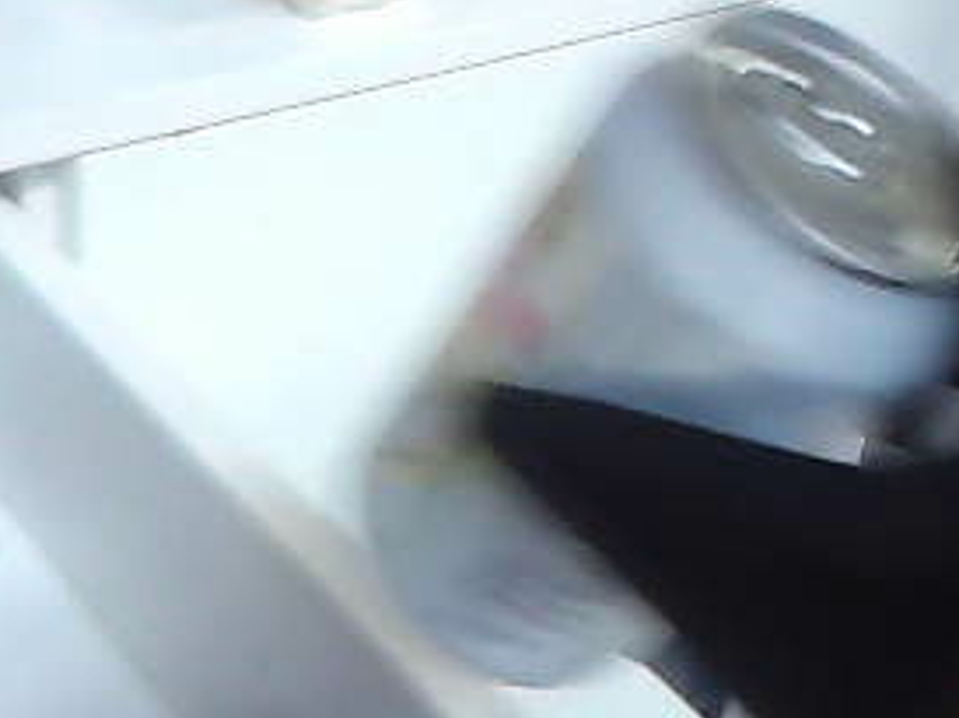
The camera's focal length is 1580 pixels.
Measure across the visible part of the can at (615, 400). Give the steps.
True size ≈ 12.1 cm
Opposite edges: (406, 610), (924, 92)
Apparent size = √((924 − 406)² + (610 − 92)²) = 733 px
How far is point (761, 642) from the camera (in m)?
0.218
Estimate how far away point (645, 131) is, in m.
0.228
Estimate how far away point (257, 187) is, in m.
0.608
